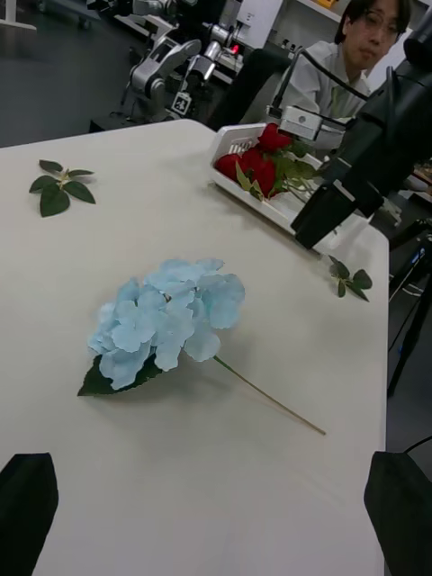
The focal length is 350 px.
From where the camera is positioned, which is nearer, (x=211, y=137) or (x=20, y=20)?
(x=211, y=137)

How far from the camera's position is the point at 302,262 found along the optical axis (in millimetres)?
713

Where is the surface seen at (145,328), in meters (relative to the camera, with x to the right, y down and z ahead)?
(-0.066, 0.039, 0.339)

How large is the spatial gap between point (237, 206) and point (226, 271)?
25.3cm

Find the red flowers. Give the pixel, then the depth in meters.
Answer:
(261, 160), 0.850 meters

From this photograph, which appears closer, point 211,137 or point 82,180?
point 82,180

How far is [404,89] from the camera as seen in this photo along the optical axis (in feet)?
1.037

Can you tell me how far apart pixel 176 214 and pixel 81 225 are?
0.188 meters

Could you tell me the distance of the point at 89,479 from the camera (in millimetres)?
287

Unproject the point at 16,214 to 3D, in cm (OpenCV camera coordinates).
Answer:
(-27.1, -10.1, 48.2)

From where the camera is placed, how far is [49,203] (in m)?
0.518

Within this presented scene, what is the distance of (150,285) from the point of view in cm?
38.7

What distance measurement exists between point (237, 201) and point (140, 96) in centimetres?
164.3

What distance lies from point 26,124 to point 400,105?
258.8 centimetres

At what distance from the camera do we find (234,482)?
33.2 cm

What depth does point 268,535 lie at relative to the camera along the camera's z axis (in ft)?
1.016

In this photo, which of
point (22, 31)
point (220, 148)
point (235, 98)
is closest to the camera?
point (220, 148)

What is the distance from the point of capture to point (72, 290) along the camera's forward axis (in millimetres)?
424
